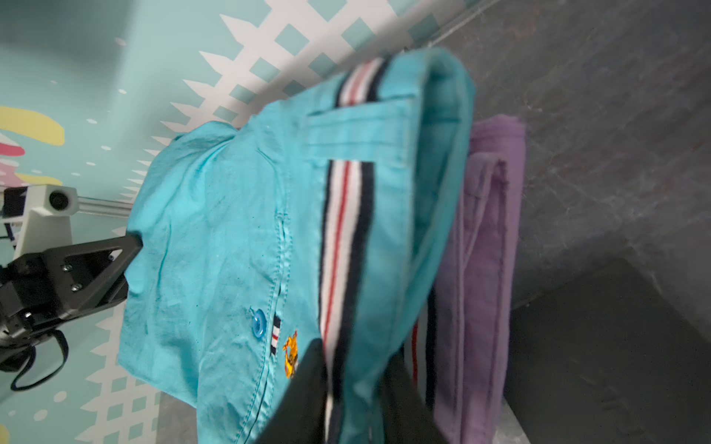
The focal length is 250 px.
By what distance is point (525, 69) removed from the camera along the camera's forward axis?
203mm

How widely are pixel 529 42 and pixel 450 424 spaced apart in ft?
0.85

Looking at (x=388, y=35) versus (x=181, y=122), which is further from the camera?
(x=181, y=122)

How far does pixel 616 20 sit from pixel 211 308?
361 millimetres

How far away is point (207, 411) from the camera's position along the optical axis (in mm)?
173

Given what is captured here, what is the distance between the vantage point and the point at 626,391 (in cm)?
13.1

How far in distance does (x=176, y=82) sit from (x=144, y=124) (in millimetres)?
139

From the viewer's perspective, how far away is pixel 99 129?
434 millimetres

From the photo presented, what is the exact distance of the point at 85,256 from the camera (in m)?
0.28

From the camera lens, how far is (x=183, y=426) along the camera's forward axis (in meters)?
0.55

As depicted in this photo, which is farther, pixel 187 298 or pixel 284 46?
pixel 284 46

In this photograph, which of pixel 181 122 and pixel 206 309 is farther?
pixel 181 122

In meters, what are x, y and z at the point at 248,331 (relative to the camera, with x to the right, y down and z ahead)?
(-0.069, 0.072, 0.168)

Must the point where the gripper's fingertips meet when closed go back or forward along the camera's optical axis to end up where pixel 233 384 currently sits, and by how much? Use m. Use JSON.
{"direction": "forward", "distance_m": 0.070}

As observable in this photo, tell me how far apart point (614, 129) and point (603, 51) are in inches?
2.14

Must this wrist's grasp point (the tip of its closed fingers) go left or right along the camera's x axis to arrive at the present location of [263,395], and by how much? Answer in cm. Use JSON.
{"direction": "left", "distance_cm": 5.1}

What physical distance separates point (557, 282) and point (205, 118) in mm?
499

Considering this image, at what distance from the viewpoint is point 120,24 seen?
273 millimetres

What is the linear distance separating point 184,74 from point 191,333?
311 mm

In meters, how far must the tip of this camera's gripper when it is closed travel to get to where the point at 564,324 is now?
0.14

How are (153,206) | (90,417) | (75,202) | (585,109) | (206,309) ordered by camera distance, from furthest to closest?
(90,417) → (75,202) → (153,206) → (206,309) → (585,109)

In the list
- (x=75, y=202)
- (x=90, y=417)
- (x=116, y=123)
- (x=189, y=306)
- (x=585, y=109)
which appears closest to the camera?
(x=585, y=109)

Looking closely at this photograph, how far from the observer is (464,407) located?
0.326ft

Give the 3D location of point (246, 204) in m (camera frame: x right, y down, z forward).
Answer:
(-0.076, -0.009, 0.184)

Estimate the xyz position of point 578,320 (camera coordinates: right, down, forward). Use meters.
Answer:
(0.135, 0.057, 0.147)

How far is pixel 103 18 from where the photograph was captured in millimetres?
266

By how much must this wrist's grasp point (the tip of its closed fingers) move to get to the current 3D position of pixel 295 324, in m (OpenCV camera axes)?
(-0.031, 0.004, 0.042)
